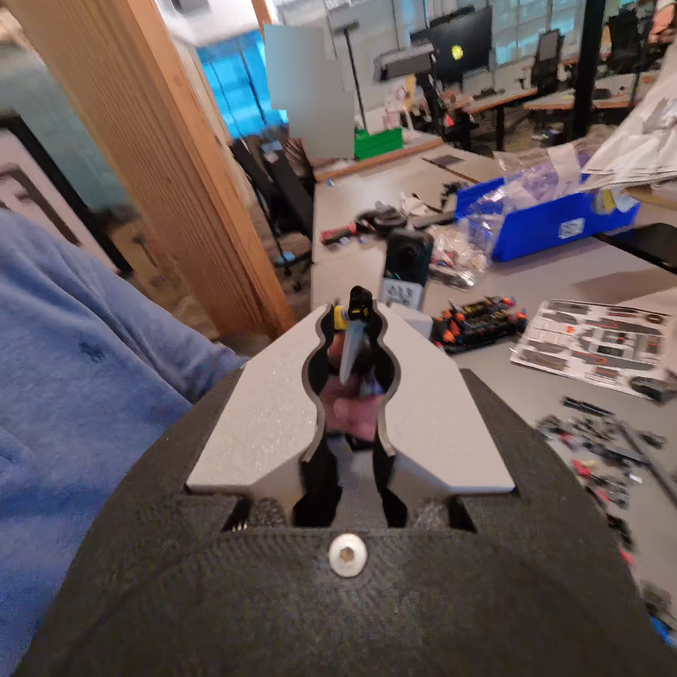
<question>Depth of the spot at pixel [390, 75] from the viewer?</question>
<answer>About 162.6 centimetres.</answer>
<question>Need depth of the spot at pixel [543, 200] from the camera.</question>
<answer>Looks like 56.2 centimetres.</answer>
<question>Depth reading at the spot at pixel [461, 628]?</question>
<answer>It's about 4.2 centimetres away.</answer>
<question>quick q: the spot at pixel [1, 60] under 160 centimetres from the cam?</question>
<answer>no</answer>
